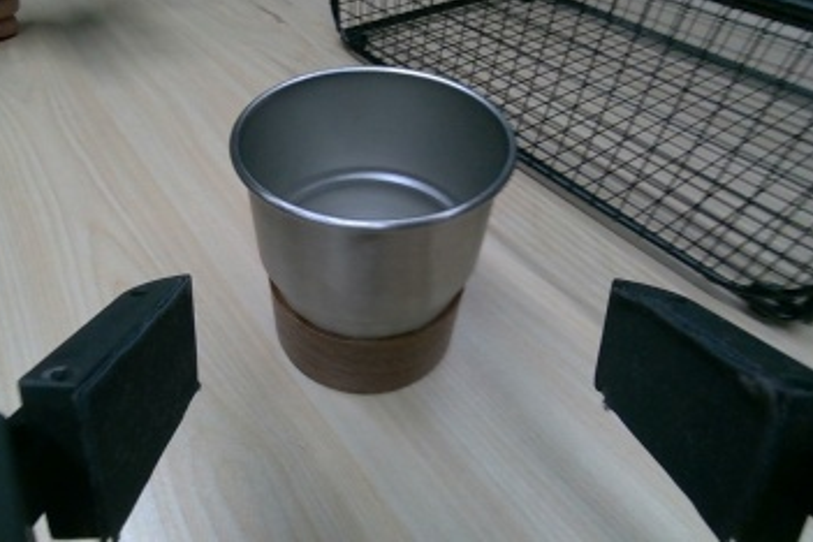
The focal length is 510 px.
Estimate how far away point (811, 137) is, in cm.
28.9
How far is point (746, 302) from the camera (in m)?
0.20
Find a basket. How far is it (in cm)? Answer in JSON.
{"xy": [663, 86], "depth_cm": 33.0}
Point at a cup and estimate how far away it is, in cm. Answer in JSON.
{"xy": [374, 147], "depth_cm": 18.4}
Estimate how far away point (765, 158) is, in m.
0.27
